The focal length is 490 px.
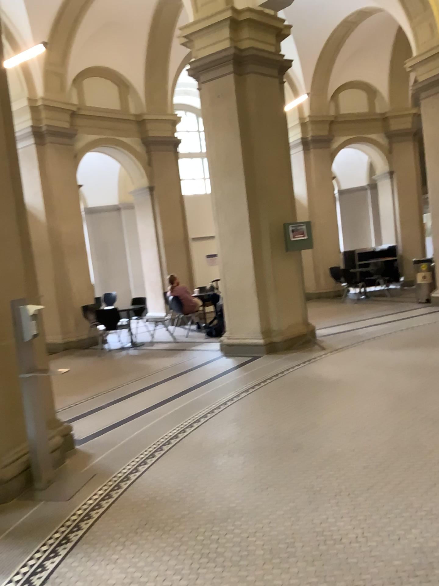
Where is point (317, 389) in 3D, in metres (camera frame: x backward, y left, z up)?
(-4.95, -0.99, -0.99)

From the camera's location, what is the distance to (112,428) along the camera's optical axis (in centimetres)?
449

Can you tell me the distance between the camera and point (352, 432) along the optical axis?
377 cm

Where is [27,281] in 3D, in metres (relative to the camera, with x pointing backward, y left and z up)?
(-3.92, 1.55, 0.08)

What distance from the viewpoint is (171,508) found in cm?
295

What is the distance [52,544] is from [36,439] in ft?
2.94

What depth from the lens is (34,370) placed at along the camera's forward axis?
3.68 metres

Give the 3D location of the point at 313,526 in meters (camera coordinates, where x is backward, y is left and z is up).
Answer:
(-2.58, -0.49, -1.24)

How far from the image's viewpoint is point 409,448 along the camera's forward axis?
11.1 ft

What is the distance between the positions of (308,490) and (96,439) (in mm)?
2067

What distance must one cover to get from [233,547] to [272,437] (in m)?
1.43

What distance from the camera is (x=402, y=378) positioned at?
4.99 m

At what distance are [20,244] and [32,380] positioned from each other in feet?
3.56

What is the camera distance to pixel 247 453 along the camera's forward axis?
11.8ft

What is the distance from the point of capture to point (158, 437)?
4.14m

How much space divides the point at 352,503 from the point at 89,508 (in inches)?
63.1

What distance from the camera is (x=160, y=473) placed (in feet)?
11.3
